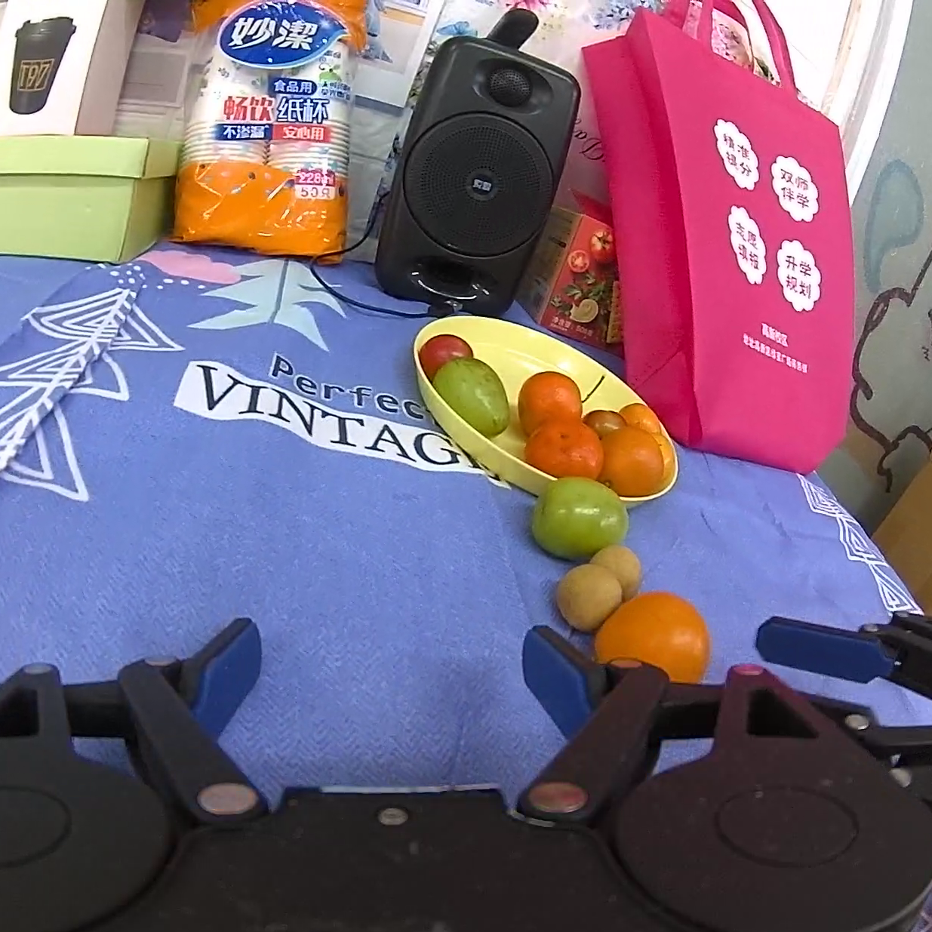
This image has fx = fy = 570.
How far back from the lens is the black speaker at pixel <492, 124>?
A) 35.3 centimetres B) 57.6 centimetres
A
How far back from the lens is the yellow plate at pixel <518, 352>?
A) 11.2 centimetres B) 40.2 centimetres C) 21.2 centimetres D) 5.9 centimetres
B
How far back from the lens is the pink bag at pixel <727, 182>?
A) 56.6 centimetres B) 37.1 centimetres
B
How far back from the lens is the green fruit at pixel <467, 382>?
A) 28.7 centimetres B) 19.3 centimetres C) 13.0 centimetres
A
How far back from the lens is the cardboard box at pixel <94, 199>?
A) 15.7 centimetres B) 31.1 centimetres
B
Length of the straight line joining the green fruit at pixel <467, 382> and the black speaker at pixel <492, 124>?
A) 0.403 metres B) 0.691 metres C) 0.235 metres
C
